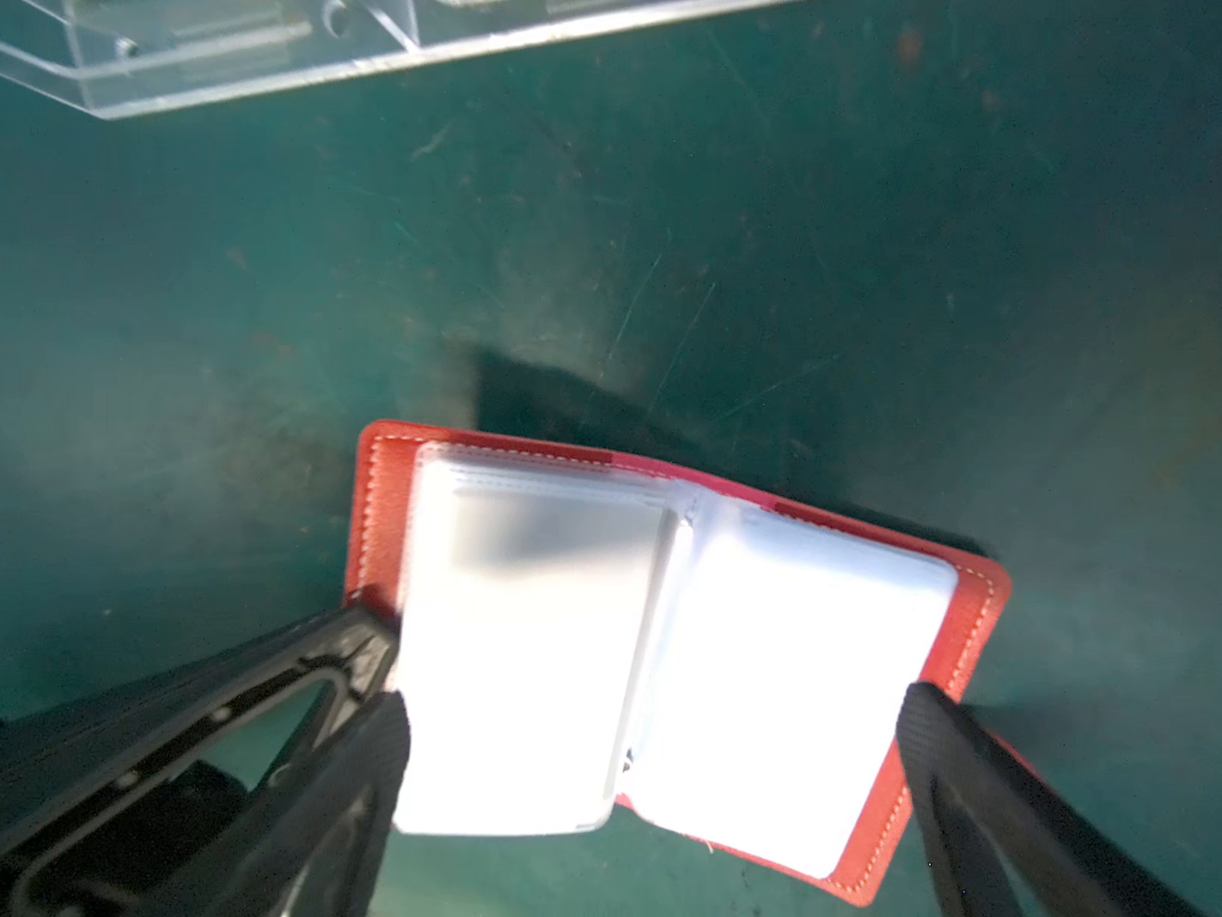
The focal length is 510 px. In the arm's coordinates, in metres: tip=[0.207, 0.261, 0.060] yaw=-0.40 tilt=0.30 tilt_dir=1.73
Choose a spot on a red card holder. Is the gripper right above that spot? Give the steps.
Red card holder: pixel (390, 444)
Spot straight below the gripper: (658, 623)
Error right in the picture: about -0.079 m
Error up in the picture: about 0.037 m
Picture right, in the arm's axes = (cos(yaw), sin(yaw)) = (cos(-0.40), sin(-0.40)) = (0.921, -0.389)
Picture up, in the arm's axes = (-sin(yaw), cos(yaw)) = (0.389, 0.921)
Move = error right * picture right + error up * picture up = -0.079 * (0.921, -0.389) + 0.037 * (0.389, 0.921) = (-0.058, 0.065) m
New position = tip + move = (0.207, 0.261) + (-0.058, 0.065) = (0.149, 0.326) m
Distance to move = sqrt((-0.058)^2 + 0.065^2) = 0.087 m
Lined up (within 0.02 m)? 0.087 >= 0.02, so no
